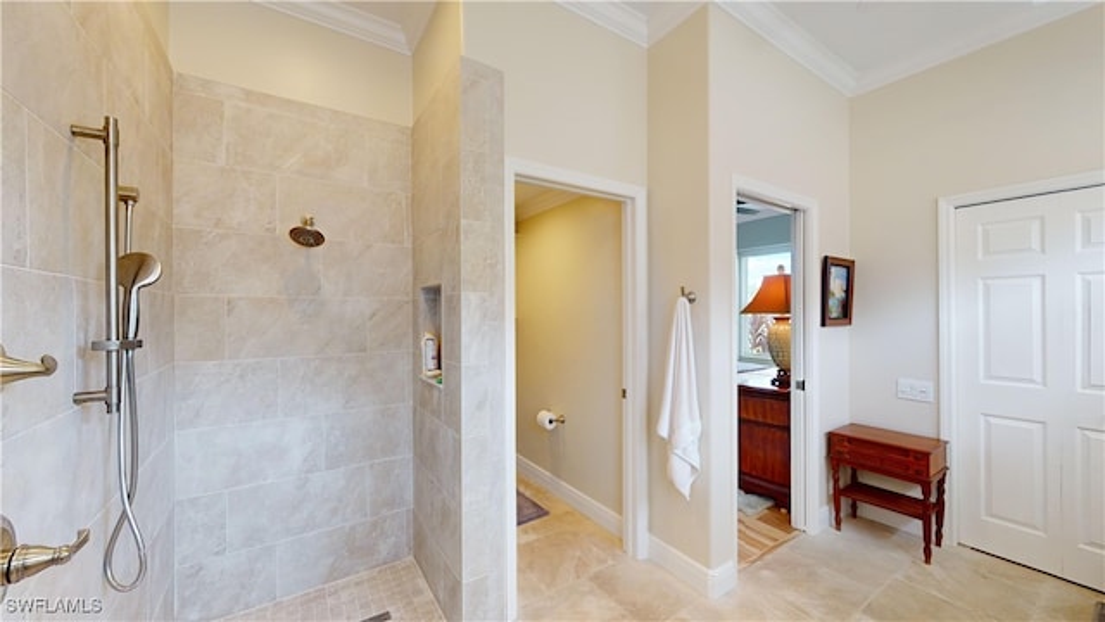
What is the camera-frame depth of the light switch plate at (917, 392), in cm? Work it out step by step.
Edge pixels: (895, 387), (934, 392)
Actual size parallel to the image plane ≈ 24.7 cm
Size in pixels = sqrt((934 - 895)^2 + (392 - 387)^2) = 39 px
Focal length ≈ 420 px
Depth = focal length * actual size / size in pixels = 420 * 24.7 / 39 = 266.0 cm
